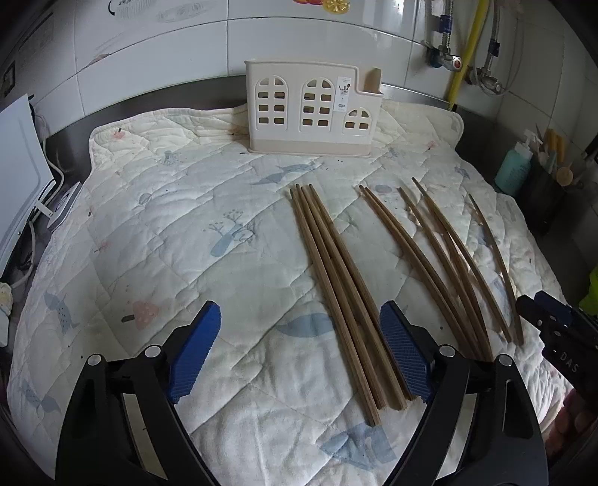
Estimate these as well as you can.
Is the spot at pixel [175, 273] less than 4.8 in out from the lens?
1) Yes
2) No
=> 2)
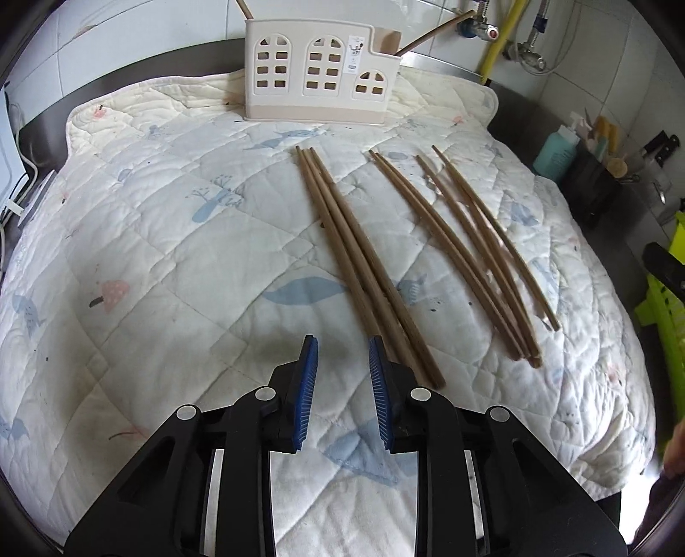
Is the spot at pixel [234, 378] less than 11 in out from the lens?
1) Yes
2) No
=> 1)
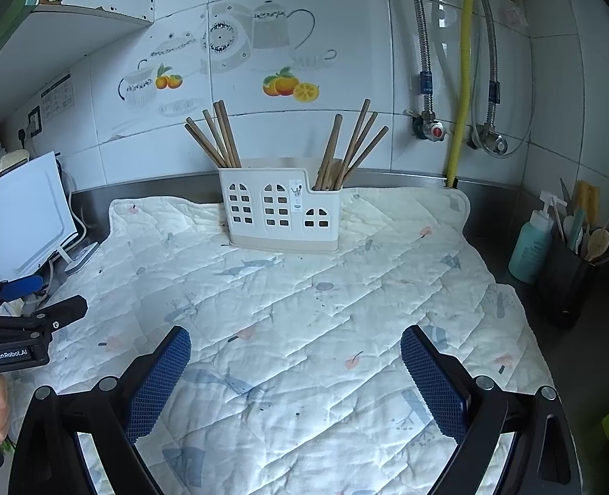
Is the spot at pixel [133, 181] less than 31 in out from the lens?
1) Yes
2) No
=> 1)
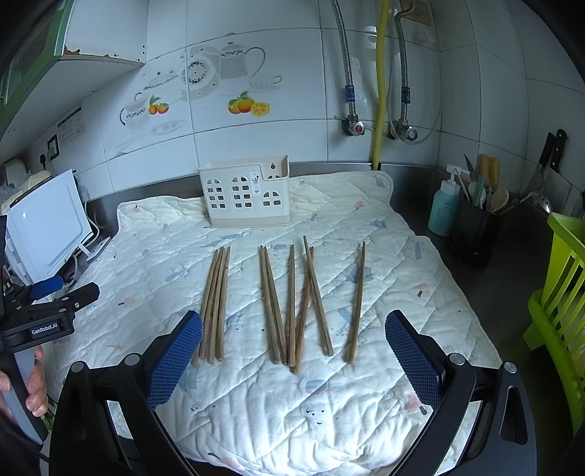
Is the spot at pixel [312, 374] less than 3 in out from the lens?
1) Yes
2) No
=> 2)
